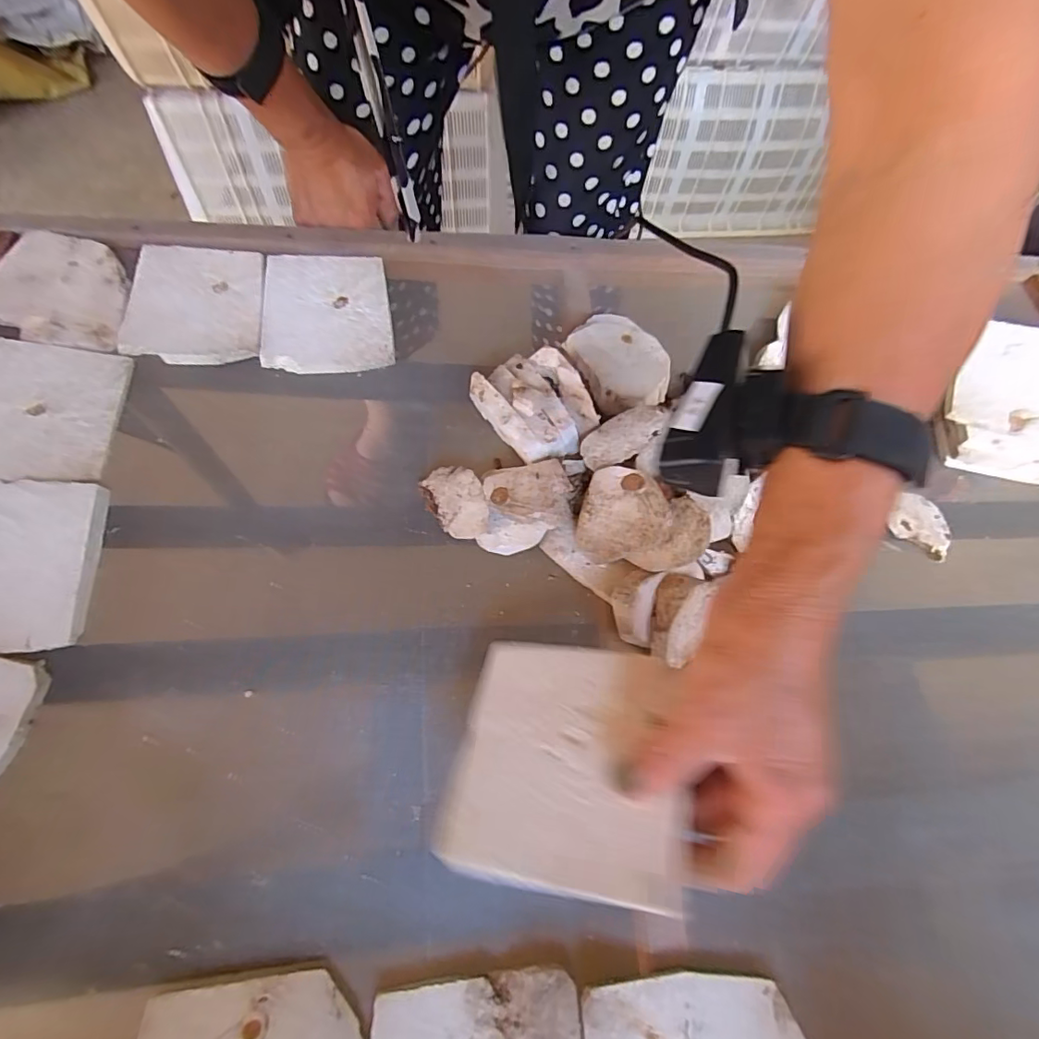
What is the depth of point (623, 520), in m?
0.334
